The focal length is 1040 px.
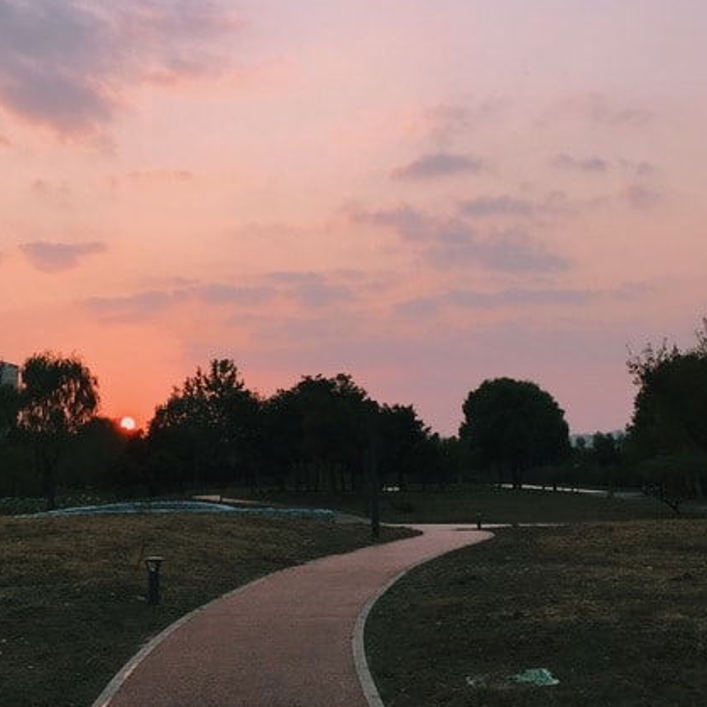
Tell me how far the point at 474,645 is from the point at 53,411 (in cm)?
5655

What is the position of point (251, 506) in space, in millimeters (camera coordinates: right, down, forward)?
(-5583, 8280, 57027)

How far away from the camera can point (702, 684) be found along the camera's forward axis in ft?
34.9

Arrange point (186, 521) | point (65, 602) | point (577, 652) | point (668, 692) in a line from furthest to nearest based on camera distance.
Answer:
point (186, 521) → point (65, 602) → point (577, 652) → point (668, 692)

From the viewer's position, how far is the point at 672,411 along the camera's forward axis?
30196 mm

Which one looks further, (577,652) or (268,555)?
(268,555)

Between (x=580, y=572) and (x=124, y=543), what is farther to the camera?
(x=124, y=543)

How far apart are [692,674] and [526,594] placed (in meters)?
6.21

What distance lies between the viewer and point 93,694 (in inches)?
419

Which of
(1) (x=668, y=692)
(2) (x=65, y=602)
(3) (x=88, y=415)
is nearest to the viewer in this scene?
(1) (x=668, y=692)

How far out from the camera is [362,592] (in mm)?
18498

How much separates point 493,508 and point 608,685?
5077 cm

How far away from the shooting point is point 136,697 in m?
10.1

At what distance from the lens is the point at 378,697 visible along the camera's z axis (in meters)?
10.1

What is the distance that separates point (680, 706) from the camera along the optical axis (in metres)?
9.76

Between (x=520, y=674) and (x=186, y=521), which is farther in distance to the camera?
(x=186, y=521)

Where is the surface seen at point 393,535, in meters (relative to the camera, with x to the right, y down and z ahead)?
(1.24, 5.80, 34.02)

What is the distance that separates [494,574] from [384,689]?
33.6 feet

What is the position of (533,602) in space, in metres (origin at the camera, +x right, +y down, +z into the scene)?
(2.69, 3.74, 16.20)

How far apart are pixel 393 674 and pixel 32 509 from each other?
57.2 meters

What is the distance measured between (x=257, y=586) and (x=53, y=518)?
17900 millimetres

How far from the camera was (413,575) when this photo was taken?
2127 centimetres

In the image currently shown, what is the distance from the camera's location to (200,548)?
24.5m
